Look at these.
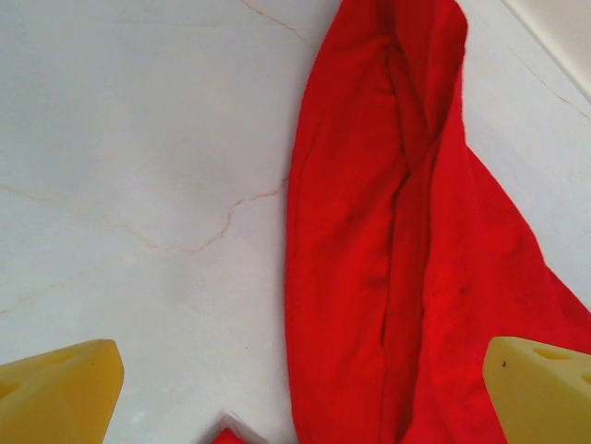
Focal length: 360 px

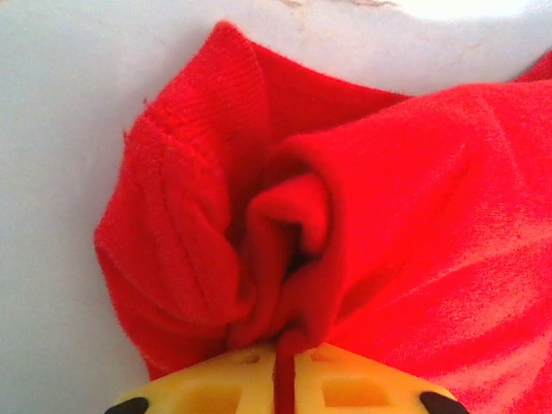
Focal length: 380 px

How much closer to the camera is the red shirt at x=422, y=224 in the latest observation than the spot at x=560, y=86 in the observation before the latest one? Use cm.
22.5 centimetres

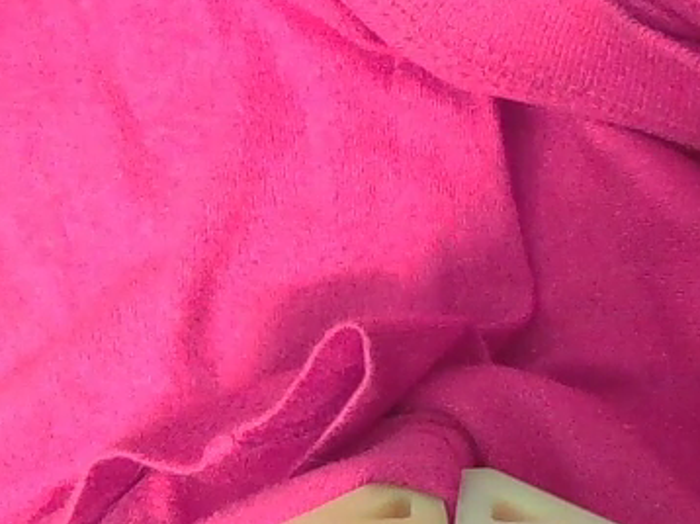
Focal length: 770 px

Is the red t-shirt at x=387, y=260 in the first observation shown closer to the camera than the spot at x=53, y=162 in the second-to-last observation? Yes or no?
no

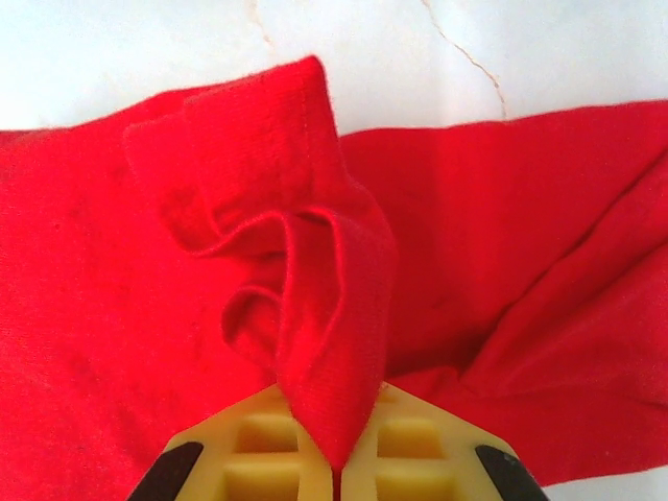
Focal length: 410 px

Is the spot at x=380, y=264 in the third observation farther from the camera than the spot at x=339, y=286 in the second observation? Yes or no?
yes

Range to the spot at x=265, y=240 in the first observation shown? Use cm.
20.1 centimetres

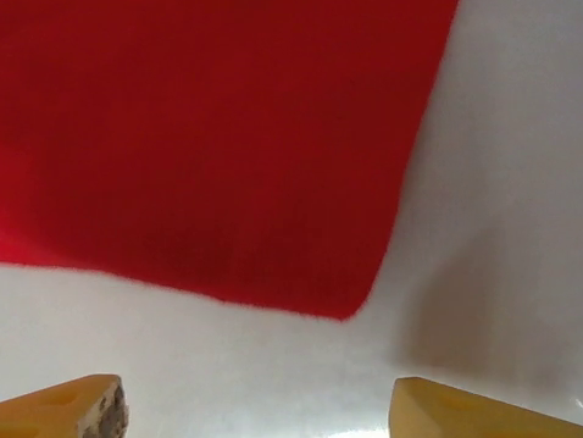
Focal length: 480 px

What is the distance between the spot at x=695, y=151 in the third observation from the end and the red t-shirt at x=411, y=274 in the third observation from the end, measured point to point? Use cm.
4.9 centimetres

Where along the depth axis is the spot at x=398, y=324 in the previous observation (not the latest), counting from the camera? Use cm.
17.5 centimetres

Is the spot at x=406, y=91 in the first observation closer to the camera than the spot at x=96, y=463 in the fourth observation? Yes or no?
no

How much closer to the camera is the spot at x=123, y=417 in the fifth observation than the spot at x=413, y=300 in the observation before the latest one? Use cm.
8.3 centimetres

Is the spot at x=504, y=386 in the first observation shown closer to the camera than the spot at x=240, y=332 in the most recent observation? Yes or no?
yes

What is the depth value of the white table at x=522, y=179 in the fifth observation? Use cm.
9.0 centimetres

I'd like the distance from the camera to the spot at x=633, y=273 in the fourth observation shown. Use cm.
18.6 centimetres

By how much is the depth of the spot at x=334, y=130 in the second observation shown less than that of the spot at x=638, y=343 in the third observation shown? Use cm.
3.3 centimetres

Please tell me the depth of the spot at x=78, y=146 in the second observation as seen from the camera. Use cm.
6.4 centimetres

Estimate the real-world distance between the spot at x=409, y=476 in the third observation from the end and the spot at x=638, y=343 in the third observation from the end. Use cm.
4.4 centimetres

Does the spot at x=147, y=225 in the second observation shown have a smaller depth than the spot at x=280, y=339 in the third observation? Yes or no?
yes

